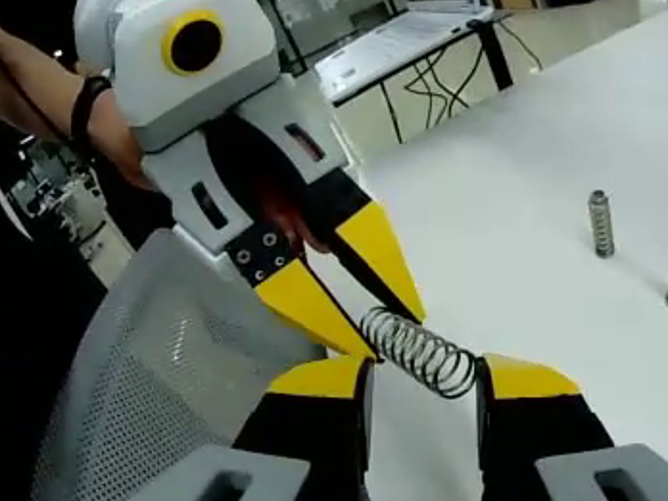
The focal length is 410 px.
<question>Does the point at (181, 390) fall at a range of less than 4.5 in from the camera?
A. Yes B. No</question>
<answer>B</answer>
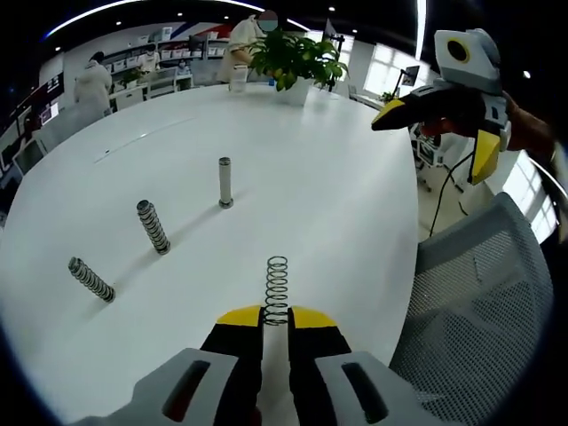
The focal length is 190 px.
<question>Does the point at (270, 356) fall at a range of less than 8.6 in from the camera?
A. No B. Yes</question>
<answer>B</answer>
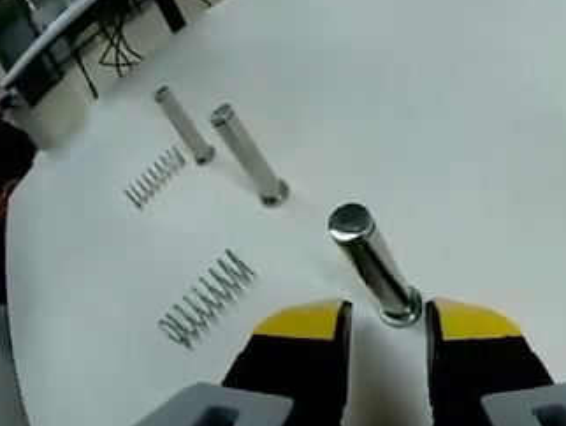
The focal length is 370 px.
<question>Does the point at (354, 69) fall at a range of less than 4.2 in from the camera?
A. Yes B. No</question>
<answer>B</answer>
